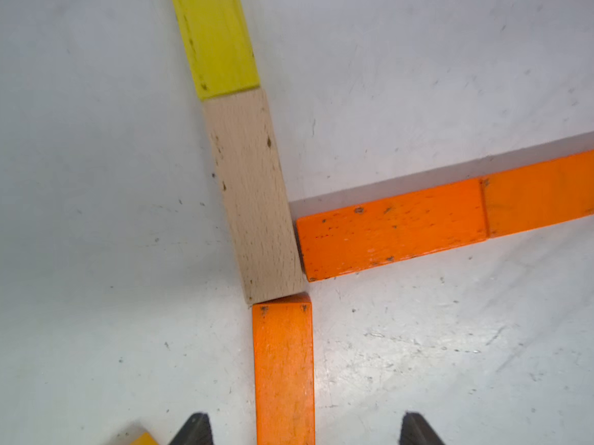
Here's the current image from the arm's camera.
the orange rectangular block at (279, 318) lateral offset from jaws: left by 9 mm
the plain wooden block at (238, 116) left or right of hand: left
Gripper-view vertical move to the short orange block at (375, 233): up
the short orange block at (375, 233) left/right of gripper: right
